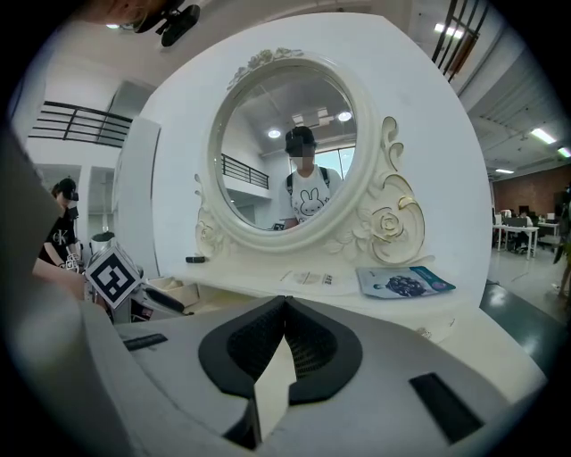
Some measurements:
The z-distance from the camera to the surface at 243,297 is 35 centimetres.
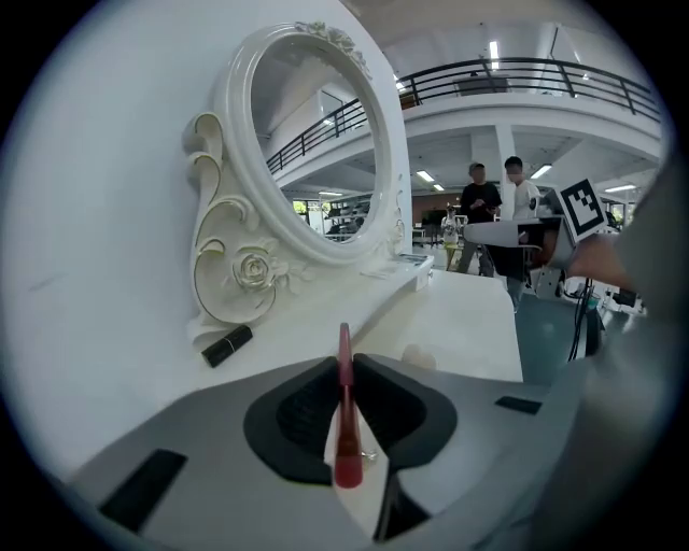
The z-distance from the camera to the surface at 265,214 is 22 centimetres.
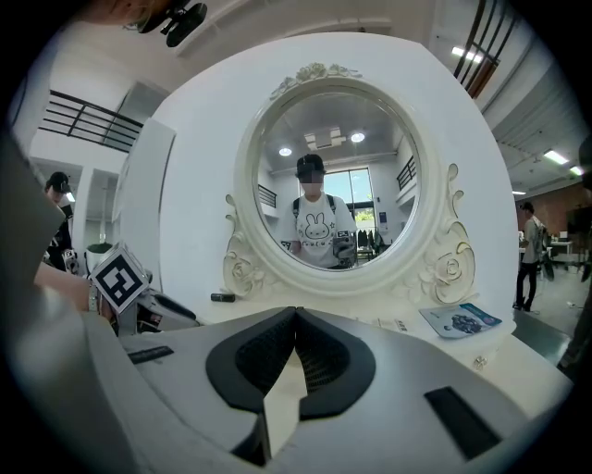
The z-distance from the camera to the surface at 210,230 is 48 centimetres.
